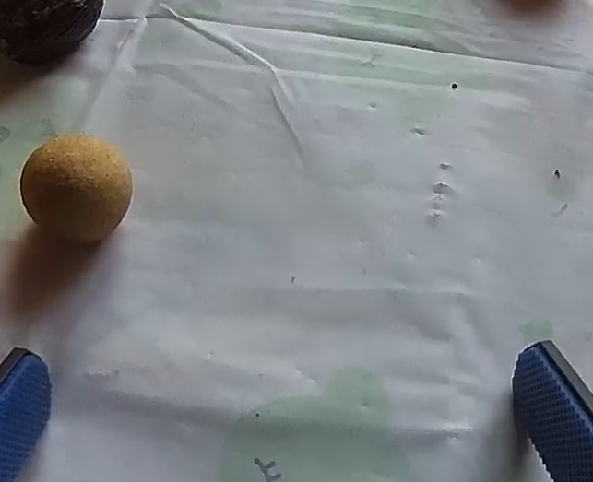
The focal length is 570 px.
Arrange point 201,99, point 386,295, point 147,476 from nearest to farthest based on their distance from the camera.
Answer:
point 147,476 → point 386,295 → point 201,99

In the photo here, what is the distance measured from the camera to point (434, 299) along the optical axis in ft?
0.405

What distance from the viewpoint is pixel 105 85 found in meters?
0.157

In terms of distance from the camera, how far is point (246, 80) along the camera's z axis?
0.158m

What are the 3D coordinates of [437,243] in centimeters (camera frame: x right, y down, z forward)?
(3.3, 0.1, 13.1)

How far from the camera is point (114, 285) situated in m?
0.125

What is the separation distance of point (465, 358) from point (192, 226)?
6.9 cm

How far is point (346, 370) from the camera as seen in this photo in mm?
115

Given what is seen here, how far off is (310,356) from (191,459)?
0.033m

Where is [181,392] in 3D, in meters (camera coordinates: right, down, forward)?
(-0.023, 0.031, 0.112)

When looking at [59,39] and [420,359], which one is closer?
[420,359]

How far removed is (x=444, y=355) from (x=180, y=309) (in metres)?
0.058

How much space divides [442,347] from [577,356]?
0.033 m

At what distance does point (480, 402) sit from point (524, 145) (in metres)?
0.074

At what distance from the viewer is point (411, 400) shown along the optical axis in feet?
0.368

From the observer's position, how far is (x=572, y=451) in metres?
0.085

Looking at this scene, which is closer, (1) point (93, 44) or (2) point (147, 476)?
(2) point (147, 476)

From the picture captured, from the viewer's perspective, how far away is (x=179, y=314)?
4.78 inches

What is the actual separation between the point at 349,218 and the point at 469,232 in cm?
2.9

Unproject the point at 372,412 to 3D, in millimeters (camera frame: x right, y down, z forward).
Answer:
(15, 35, 111)

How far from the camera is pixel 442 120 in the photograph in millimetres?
151

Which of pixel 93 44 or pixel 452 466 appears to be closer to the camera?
pixel 452 466

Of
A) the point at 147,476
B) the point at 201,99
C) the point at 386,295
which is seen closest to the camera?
the point at 147,476
